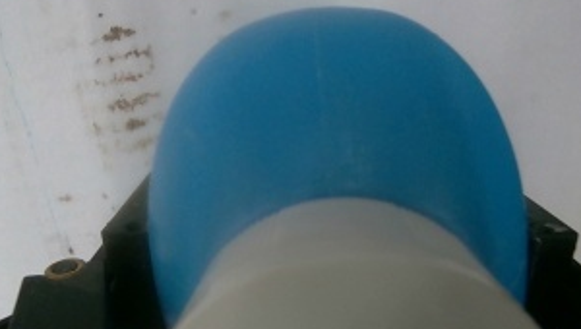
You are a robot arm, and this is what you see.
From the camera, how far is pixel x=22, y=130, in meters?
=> approximately 0.222m
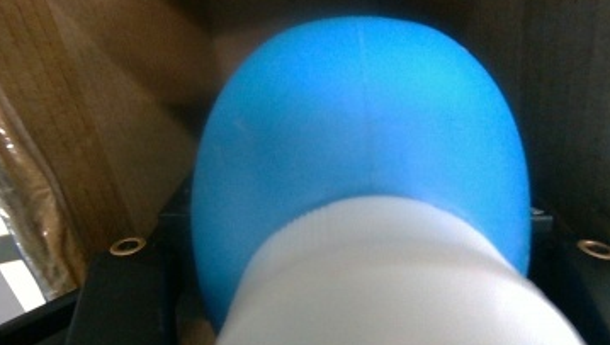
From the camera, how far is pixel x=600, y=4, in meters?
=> approximately 0.062m
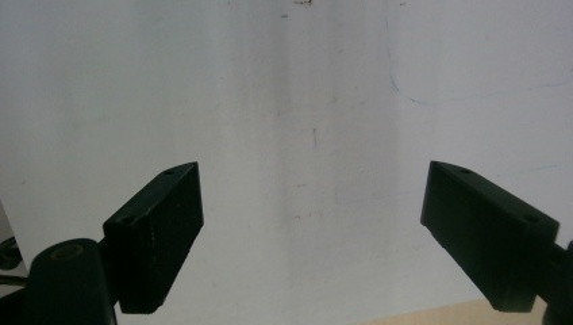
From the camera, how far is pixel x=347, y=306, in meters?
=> approximately 0.268m
